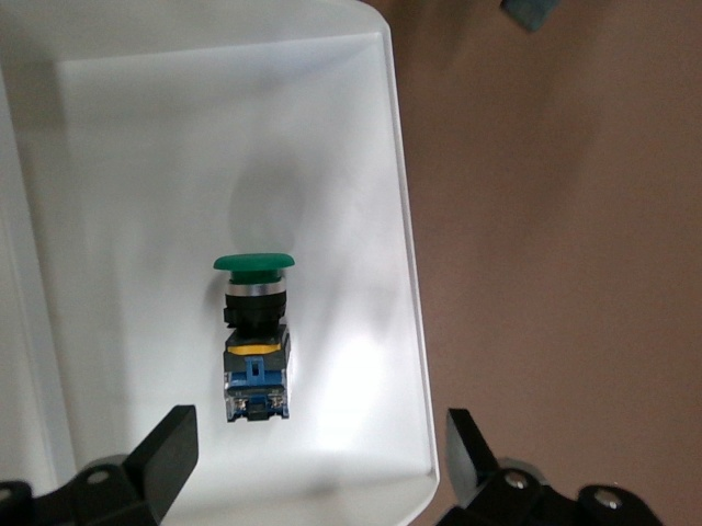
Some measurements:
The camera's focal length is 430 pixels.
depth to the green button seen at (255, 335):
8.3 inches
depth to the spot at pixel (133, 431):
9.6 inches
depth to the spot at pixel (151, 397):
9.6 inches
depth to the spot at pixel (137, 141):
9.1 inches
